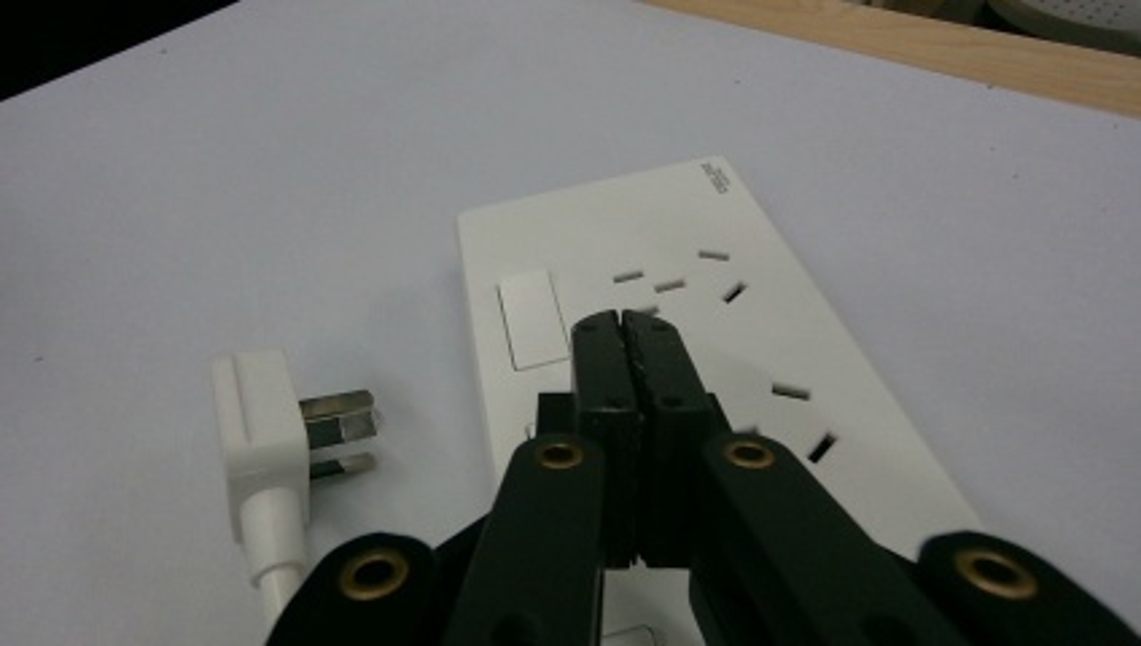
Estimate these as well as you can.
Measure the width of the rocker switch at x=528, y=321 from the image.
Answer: around 1.4 centimeters
